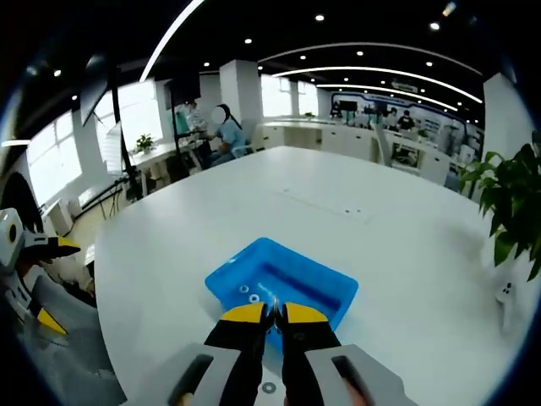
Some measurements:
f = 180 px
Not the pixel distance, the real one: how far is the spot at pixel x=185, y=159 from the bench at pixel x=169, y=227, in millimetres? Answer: 2164mm
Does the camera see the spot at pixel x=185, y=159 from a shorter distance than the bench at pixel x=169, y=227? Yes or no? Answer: no
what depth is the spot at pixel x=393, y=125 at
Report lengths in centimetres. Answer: 361.6cm
